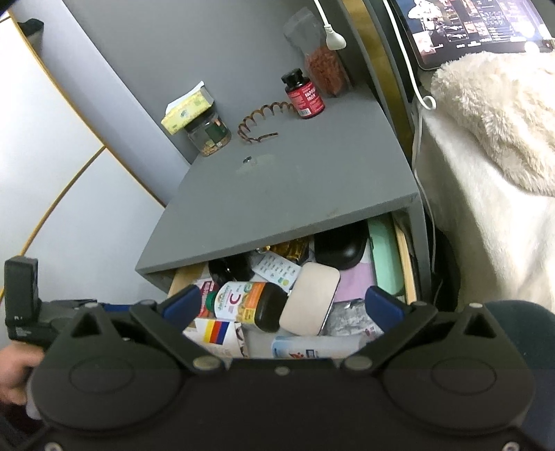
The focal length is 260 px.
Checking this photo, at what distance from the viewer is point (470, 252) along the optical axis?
0.27 metres

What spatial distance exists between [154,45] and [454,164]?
2.334ft

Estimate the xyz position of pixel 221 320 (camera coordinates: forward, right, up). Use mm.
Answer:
(349, -88, -127)

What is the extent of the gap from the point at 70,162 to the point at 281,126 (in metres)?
0.50

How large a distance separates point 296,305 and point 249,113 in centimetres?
50.3

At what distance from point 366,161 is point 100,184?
1.904 ft

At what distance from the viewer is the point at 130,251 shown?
1.820ft

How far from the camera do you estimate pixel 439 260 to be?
461 millimetres

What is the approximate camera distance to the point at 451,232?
14.46 inches

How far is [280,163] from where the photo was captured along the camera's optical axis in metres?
0.42

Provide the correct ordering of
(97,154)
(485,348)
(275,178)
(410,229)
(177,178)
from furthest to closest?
1. (177,178)
2. (97,154)
3. (275,178)
4. (410,229)
5. (485,348)

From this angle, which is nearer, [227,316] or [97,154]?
[227,316]

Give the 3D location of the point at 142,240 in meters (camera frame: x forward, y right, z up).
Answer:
(0.589, -0.356, -0.023)

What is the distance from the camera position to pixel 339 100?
1.542ft

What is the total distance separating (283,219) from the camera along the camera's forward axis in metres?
0.32

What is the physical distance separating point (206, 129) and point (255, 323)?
18.71 inches

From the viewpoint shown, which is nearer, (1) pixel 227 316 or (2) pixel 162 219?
(1) pixel 227 316

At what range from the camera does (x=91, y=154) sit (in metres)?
0.49

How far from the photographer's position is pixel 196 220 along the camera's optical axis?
43.4 cm

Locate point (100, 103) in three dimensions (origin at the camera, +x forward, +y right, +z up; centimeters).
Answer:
(56.2, -54.7, 38.3)

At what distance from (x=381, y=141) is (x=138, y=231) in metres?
0.58

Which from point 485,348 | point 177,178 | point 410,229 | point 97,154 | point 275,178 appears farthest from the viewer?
point 177,178

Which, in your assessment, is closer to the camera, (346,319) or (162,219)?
(346,319)
